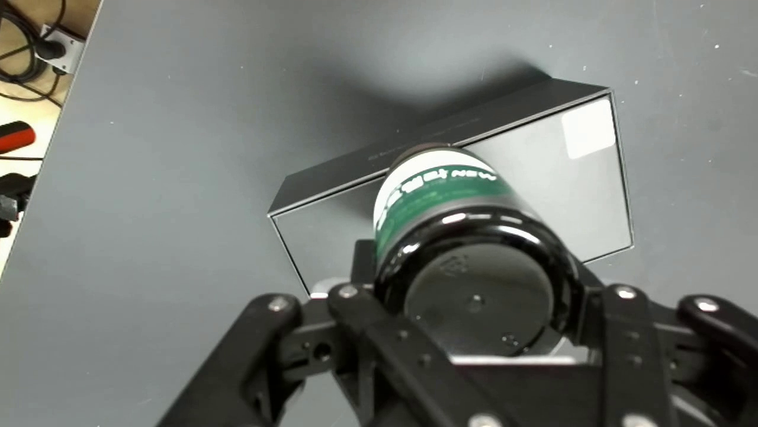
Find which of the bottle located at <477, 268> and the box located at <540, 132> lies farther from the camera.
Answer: box
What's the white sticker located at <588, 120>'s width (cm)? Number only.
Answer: 2.7
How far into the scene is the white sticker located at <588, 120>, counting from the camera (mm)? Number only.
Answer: 236
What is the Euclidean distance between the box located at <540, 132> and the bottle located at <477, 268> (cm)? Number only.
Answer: 13.4
